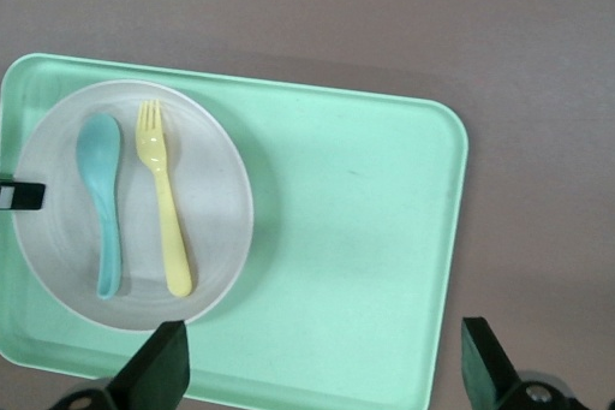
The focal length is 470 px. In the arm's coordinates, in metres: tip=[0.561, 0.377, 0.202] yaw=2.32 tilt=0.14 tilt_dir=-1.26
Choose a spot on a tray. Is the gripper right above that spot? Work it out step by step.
Tray: pixel (353, 229)
Spot straight below the gripper: (373, 220)
Offset right in the image ≈ -0.015 m
Offset up in the image ≈ -0.007 m
Image right, in the arm's axes = (cos(yaw), sin(yaw)) = (cos(2.32), sin(2.32)) = (-0.681, 0.732)
Image up, in the arm's axes = (-sin(yaw), cos(yaw)) = (-0.732, -0.681)
Move = offset right × image right + offset up × image up = -0.015 × (-0.681, 0.732) + (-0.007) × (-0.732, -0.681) = (0.015, -0.006) m
Target = tip + move = (0.561, 0.377) + (0.015, -0.006) = (0.576, 0.371) m
Distance to move = √(0.015² + (-0.006)²) = 0.016 m
Lined up (within 0.02 m)? 0.016 < 0.02, so yes
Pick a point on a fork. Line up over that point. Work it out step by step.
Fork: pixel (163, 206)
Spot straight below the gripper: (373, 220)
Offset right in the image ≈ -0.164 m
Offset up in the image ≈ 0.012 m
Image right, in the arm's axes = (cos(yaw), sin(yaw)) = (cos(2.32), sin(2.32)) = (-0.681, 0.732)
Image up, in the arm's axes = (-sin(yaw), cos(yaw)) = (-0.732, -0.681)
Move = offset right × image right + offset up × image up = -0.164 × (-0.681, 0.732) + 0.012 × (-0.732, -0.681) = (0.103, -0.128) m
Target = tip + move = (0.561, 0.377) + (0.103, -0.128) = (0.664, 0.249) m
Distance to move = √(0.103² + (-0.128)²) = 0.164 m
Already lined up (within 0.02 m)? 0.164 ≥ 0.02, so no
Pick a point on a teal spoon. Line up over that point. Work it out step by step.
Teal spoon: pixel (101, 192)
Spot straight below the gripper: (373, 220)
Offset right in the image ≈ -0.212 m
Offset up in the image ≈ 0.023 m
Image right, in the arm's axes = (cos(yaw), sin(yaw)) = (cos(2.32), sin(2.32)) = (-0.681, 0.732)
Image up, in the arm's axes = (-sin(yaw), cos(yaw)) = (-0.732, -0.681)
Move = offset right × image right + offset up × image up = -0.212 × (-0.681, 0.732) + 0.023 × (-0.732, -0.681) = (0.128, -0.171) m
Target = tip + move = (0.561, 0.377) + (0.128, -0.171) = (0.689, 0.206) m
Distance to move = √(0.128² + (-0.171)²) = 0.214 m
Already lined up (within 0.02 m)? 0.214 ≥ 0.02, so no
